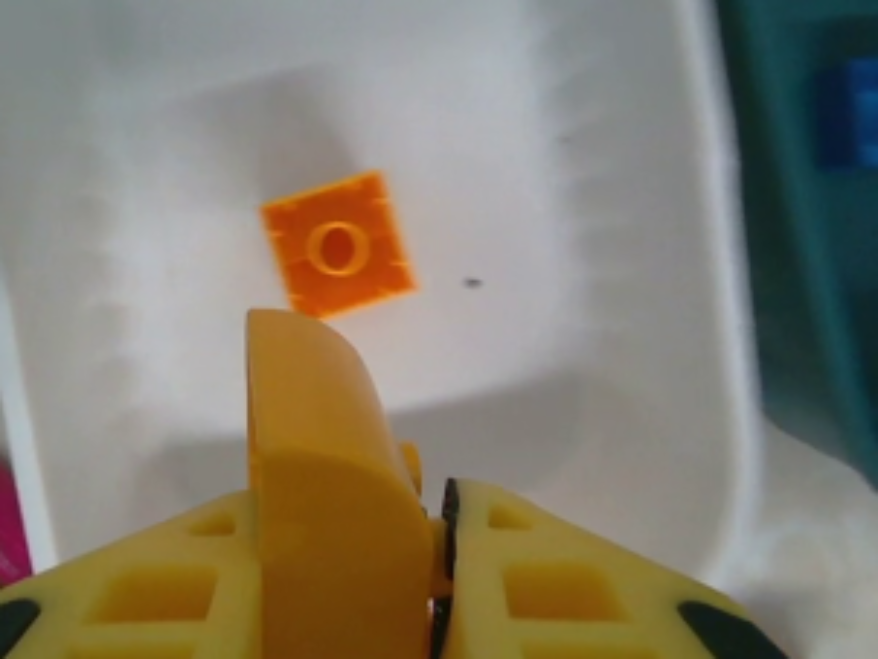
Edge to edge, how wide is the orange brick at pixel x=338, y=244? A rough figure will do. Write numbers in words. three centimetres
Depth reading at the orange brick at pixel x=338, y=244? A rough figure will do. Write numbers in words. seventeen centimetres
